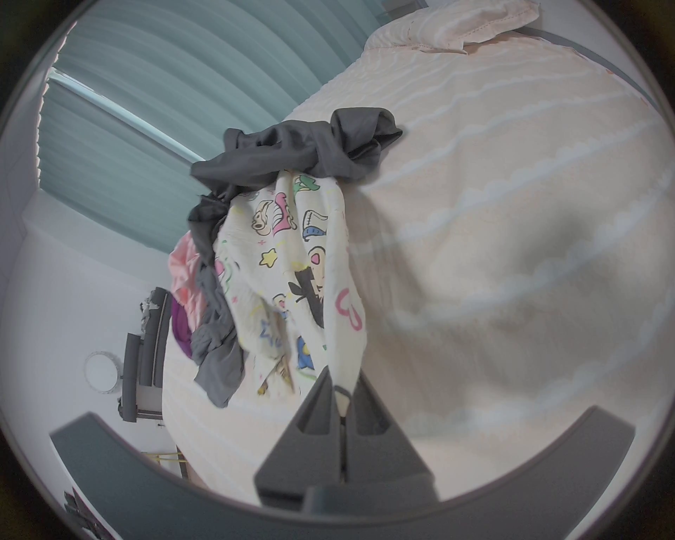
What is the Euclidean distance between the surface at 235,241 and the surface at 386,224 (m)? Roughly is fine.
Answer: Approximately 0.15 m.
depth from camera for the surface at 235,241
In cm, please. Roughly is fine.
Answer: Depth: 18 cm.
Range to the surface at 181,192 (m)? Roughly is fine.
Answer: Maybe 1.29 m.
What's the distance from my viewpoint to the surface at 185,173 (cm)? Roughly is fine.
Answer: Depth: 114 cm.
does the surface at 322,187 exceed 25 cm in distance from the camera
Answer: no
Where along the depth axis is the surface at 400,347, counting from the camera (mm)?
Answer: Looks like 122 mm.
